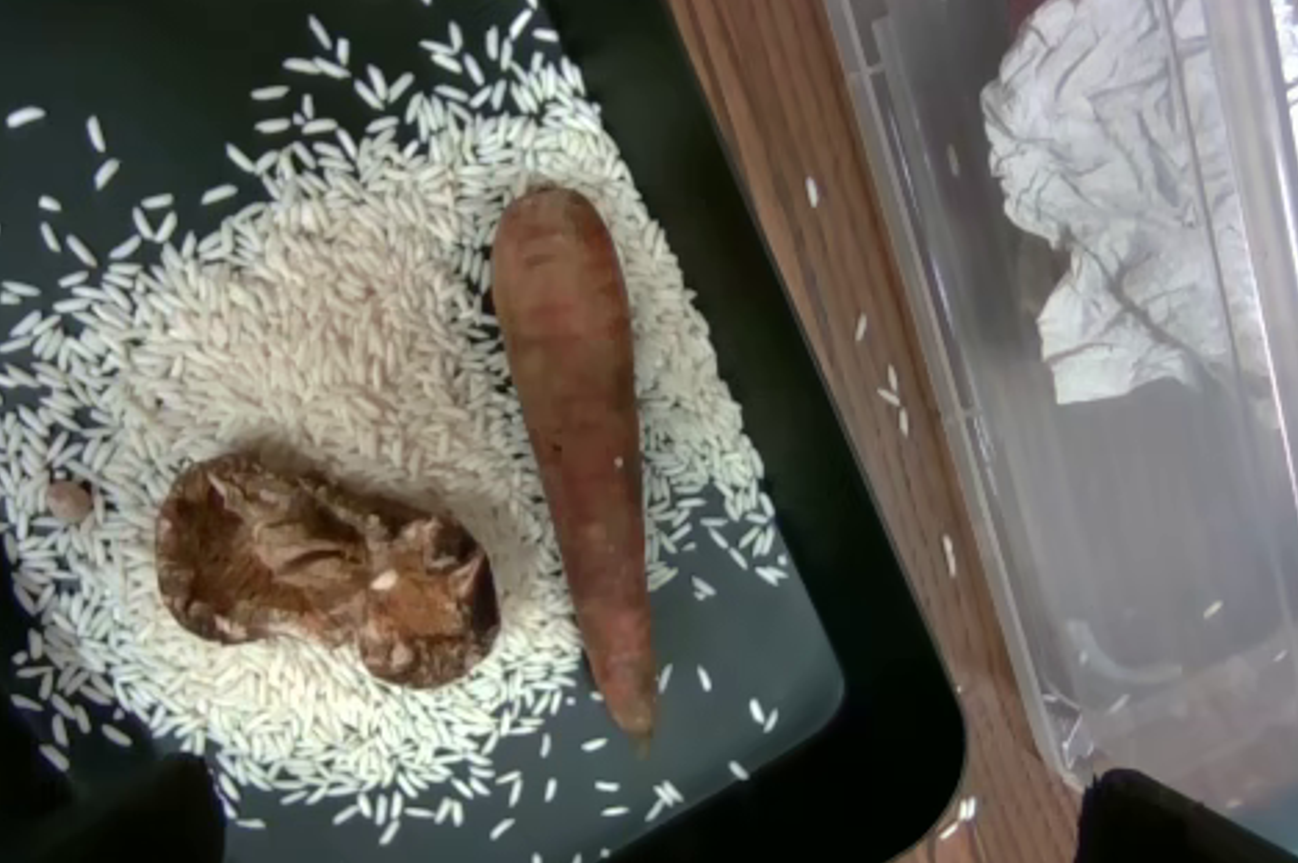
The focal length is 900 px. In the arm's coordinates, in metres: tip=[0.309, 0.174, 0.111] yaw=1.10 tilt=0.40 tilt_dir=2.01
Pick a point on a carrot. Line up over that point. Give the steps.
Carrot: at (560, 286)
Where the gripper would land: (520, 566)
Error right in the picture ≈ 0.005 m
Error up in the picture ≈ 0.061 m
Picture right, in the arm's axes = (cos(yaw), sin(yaw)) = (cos(1.10), sin(1.10)) = (0.454, 0.891)
Picture up, in the arm's axes = (-sin(yaw), cos(yaw)) = (-0.891, 0.454)
Move = error right * picture right + error up * picture up = 0.005 * (0.454, 0.891) + 0.061 * (-0.891, 0.454) = (-0.052, 0.032) m
New position = tip + move = (0.309, 0.174) + (-0.052, 0.032) = (0.257, 0.206) m
Length of the move = sqrt((-0.052)^2 + 0.032^2) = 0.061 m
Lined up already (within 0.02 m)? 0.061 >= 0.02, so no
